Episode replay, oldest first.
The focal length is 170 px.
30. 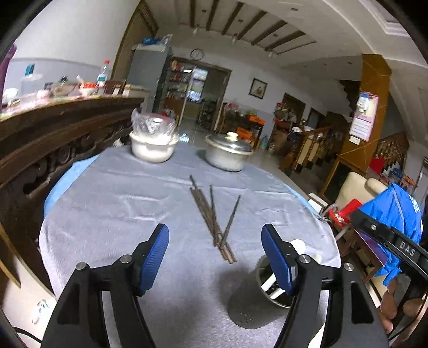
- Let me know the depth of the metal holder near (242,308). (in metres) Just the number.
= 0.16
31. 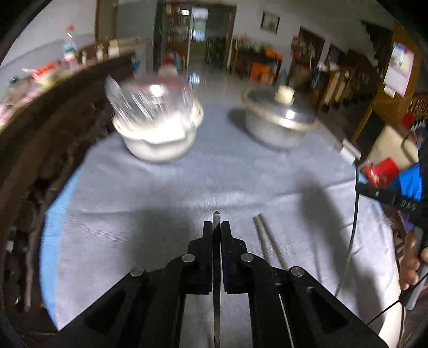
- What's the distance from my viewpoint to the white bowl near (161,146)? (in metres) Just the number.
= 0.29
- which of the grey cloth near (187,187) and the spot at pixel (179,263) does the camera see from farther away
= grey cloth near (187,187)
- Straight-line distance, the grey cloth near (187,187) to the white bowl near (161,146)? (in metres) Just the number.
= 0.09
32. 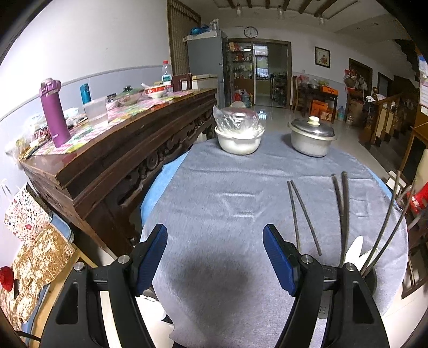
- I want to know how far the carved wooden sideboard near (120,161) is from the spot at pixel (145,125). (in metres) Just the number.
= 0.12
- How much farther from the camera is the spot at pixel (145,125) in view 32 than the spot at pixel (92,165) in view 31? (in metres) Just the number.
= 0.10
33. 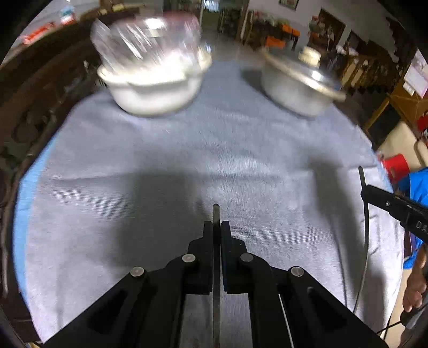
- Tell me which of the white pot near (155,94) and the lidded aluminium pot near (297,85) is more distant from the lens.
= lidded aluminium pot
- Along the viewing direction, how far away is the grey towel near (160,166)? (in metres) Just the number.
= 0.19
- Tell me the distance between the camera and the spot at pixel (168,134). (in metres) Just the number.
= 0.22
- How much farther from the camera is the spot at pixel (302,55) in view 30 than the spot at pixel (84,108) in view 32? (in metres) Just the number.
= 2.18
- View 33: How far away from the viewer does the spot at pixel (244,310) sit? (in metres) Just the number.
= 0.13
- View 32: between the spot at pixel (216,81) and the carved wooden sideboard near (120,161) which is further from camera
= spot at pixel (216,81)
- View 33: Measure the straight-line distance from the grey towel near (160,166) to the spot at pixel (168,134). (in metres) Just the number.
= 0.06
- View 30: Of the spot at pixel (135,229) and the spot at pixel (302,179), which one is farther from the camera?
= spot at pixel (302,179)
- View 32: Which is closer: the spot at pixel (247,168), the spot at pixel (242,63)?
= spot at pixel (247,168)
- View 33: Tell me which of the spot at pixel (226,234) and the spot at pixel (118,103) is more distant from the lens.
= spot at pixel (118,103)
